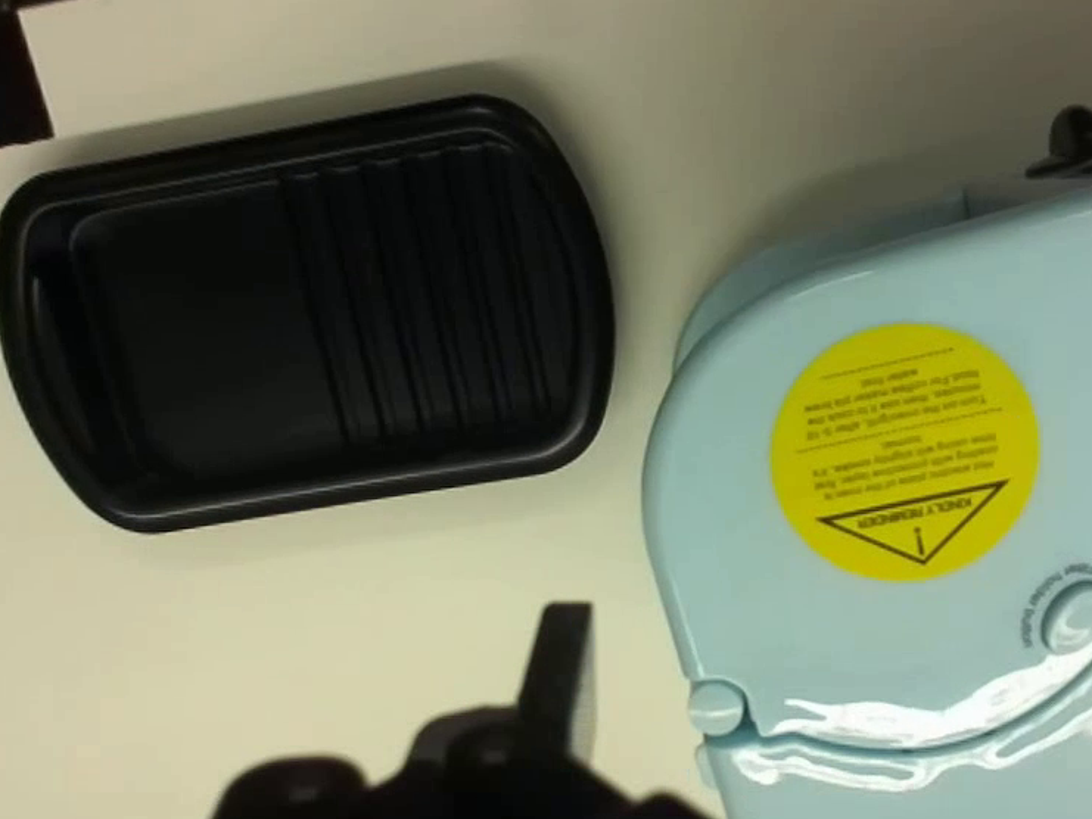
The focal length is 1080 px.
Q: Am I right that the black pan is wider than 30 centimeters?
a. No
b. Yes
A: a
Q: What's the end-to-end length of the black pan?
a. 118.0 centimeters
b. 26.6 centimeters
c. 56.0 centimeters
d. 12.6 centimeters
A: b
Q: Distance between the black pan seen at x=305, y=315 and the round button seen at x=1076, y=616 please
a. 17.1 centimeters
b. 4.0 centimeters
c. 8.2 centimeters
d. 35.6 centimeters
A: d
